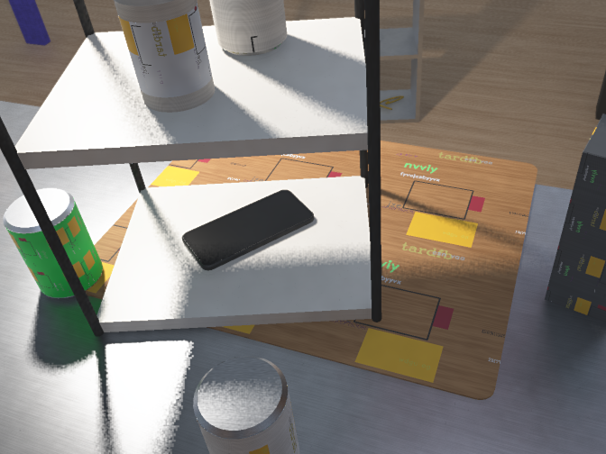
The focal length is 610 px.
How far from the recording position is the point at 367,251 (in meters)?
0.711

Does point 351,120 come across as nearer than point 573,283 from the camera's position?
Yes

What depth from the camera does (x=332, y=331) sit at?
65.0 centimetres

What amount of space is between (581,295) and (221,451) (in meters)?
0.397

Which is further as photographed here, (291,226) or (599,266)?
(291,226)

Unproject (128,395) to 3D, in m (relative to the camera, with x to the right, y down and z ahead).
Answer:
(-0.173, 0.168, 0.616)

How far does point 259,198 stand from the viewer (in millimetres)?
804

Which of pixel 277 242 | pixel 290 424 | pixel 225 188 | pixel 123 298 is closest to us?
pixel 290 424

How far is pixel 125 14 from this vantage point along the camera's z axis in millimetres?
500

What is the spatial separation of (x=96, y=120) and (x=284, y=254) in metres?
0.265

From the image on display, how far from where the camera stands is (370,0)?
42.3 cm

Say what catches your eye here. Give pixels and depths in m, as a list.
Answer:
- can [40, 249]: 0.667 m
- phone [246, 229]: 0.748 m

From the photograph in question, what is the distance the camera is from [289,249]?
725 millimetres

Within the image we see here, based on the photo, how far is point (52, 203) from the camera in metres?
0.679

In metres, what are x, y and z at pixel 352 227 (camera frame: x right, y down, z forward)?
(0.060, 0.001, 0.745)

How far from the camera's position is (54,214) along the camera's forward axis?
2.176 ft

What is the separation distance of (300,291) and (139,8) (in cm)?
33.1

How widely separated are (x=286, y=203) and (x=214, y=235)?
0.332 feet
